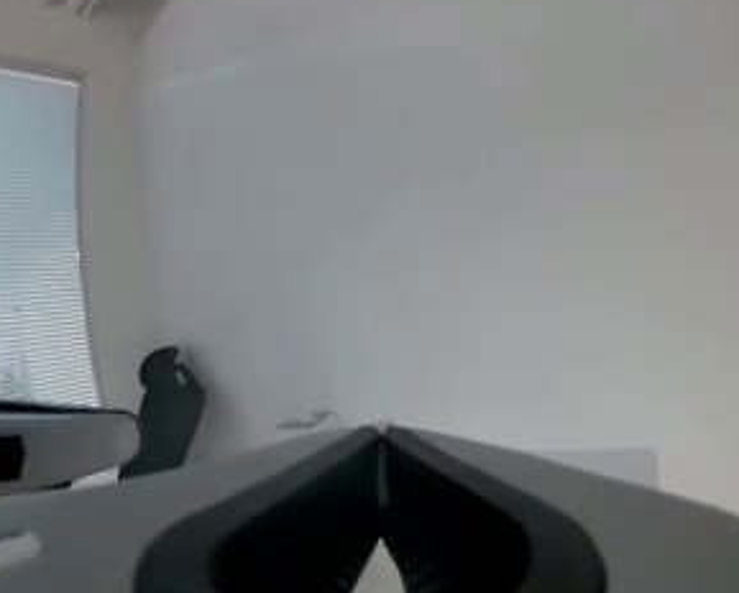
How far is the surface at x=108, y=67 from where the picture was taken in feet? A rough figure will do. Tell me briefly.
It's about 5 ft away.
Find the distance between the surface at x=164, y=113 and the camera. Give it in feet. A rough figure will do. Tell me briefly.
That's 5 ft.
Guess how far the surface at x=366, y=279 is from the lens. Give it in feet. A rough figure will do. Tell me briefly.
The camera is 3 ft from the surface at x=366, y=279.
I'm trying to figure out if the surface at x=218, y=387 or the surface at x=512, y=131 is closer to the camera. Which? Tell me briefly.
Pretty sure it's the surface at x=512, y=131.
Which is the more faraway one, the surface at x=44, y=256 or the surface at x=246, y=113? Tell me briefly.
That would be the surface at x=44, y=256.
